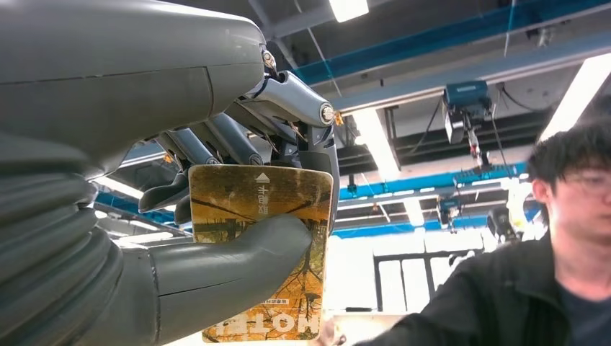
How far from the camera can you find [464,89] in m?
2.31

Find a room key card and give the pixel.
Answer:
(299, 196)
